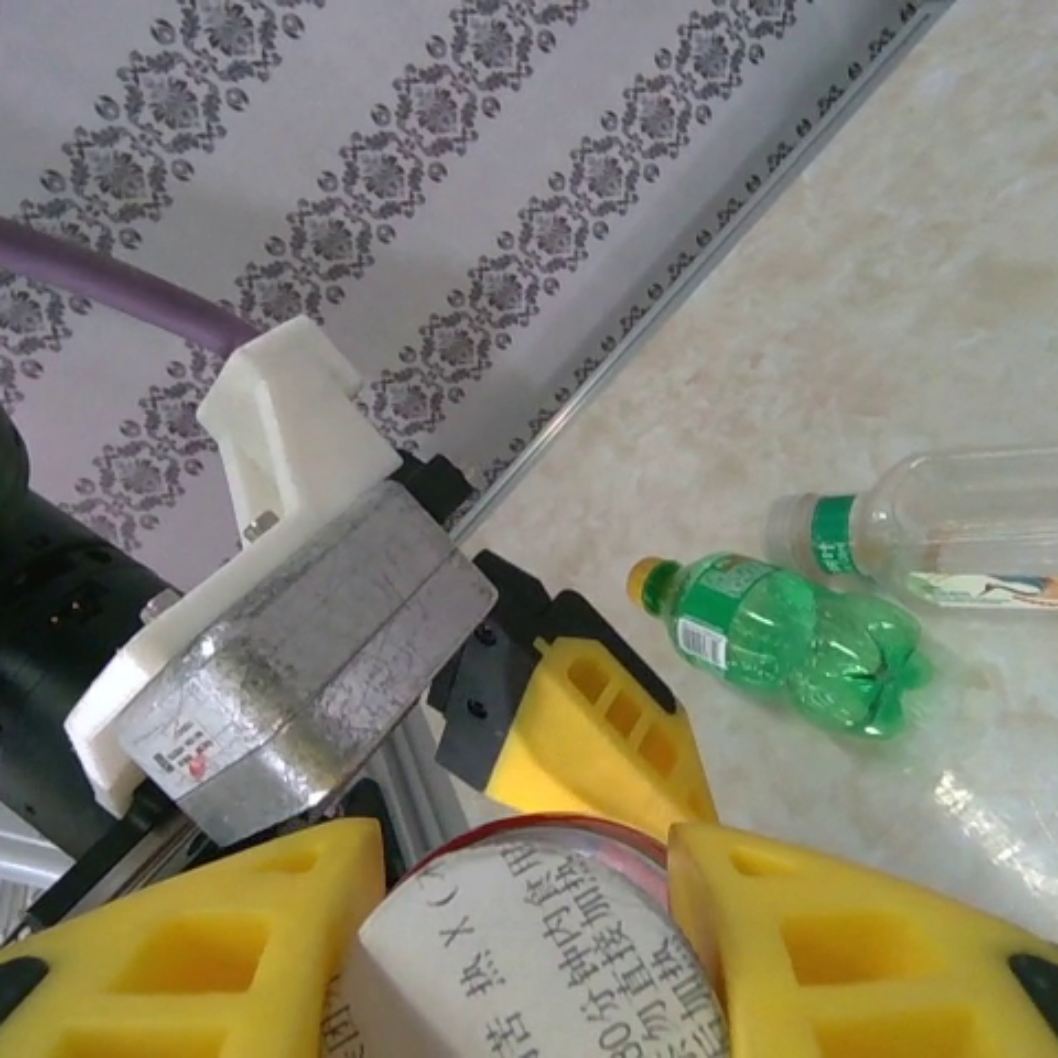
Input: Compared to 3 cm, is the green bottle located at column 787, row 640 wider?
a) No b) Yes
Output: b)
